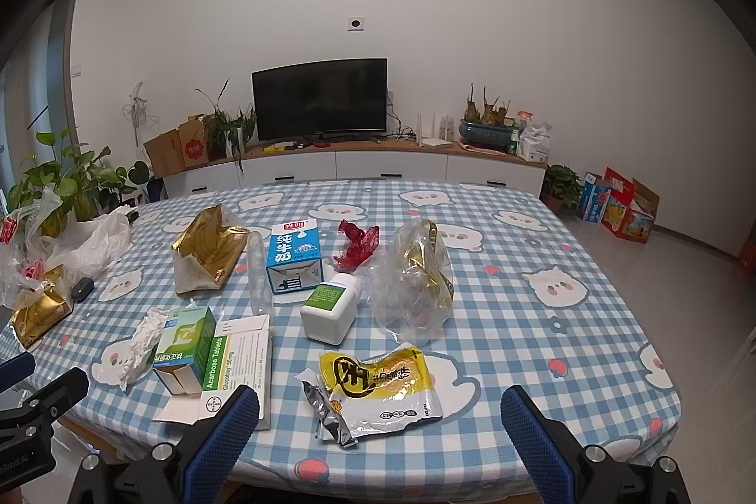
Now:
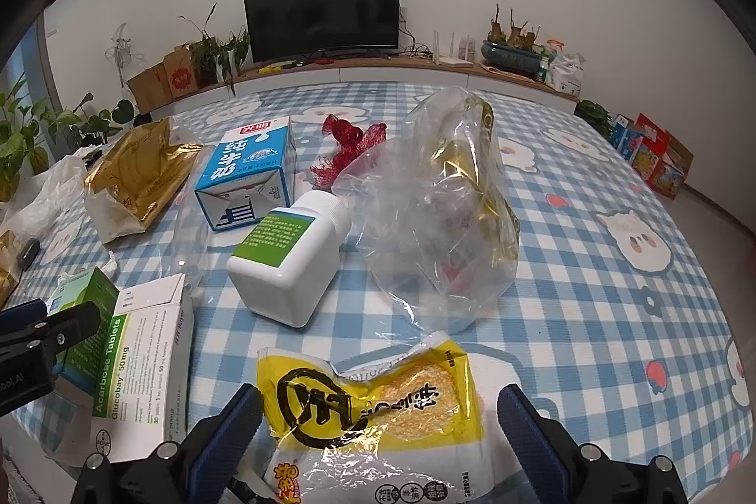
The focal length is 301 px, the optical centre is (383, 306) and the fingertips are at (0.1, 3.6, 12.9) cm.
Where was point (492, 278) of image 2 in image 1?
[439, 317]
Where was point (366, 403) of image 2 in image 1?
[375, 374]
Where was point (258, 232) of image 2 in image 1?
[316, 294]
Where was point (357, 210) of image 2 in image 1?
[366, 284]
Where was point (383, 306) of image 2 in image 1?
[381, 335]
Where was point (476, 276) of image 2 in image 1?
[430, 317]
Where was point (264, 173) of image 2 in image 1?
[310, 260]
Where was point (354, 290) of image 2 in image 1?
[365, 327]
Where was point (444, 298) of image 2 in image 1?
[413, 329]
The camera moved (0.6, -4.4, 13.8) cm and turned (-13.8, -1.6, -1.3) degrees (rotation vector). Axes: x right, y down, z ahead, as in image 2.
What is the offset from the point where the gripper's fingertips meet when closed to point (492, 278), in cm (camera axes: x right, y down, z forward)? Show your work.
Match in image 1: (439, 317)
Lens distortion: too large to triangulate
Estimated depth ~ 14.1 cm
Right of the camera ~ 5.4 cm
Down from the camera ~ -1.4 cm
Offset = (right, down, depth) - fingertips = (5.4, -1.4, 14.1) - (0.1, 3.6, 12.9) = (5.3, -5.0, 1.2) cm
Would closing now pinch that exact spot? no
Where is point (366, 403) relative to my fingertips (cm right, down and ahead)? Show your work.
Match in image 1: (375, 374)
Lens distortion: small
Without the rotation = (375, 374) rotated by (13.8, 1.6, 1.3) degrees = (383, 300)
Parallax in y = 300 - 403 = -103 px
Pixels from centre = 300 - 306 = -6 px
Depth = (focal length * move down - pixels from centre * move ahead) / parallax = (301 * (-4.4) - (-6) * 13.8) / (-103) = (-1324.4 - (-82.8)) / (-103) = -1241.6 / (-103) = 12.1 cm
Right of the camera = (x - centre x) * depth / focal length = (366 - 383) * 12.1 / 301 = -0.7 cm
Down from the camera = (y - centre y) * depth / focal length = (403 - 306) * 12.1 / 301 = 3.9 cm
Offset = (right, down, depth) - fingertips = (-0.7, 3.9, 12.1) - (0.1, 3.6, 12.9) = (-0.8, 0.3, -0.8) cm
Would closing now pinch that exact spot? yes
